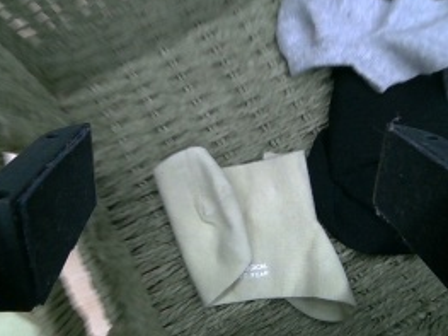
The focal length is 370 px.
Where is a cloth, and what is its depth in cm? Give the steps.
Location: (256, 248)
Endpoints: (185, 261), (314, 217)
Size in pixels = sqrt((314 - 185)**2 + (261 - 217)**2) = 136 px
Actual size ~ 7.6 cm
Depth = focal length * actual size / size in pixels = 370 * 7.6 / 136 = 20.7 cm
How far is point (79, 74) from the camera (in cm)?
23.6
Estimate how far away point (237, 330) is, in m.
0.210
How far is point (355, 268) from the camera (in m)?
0.214
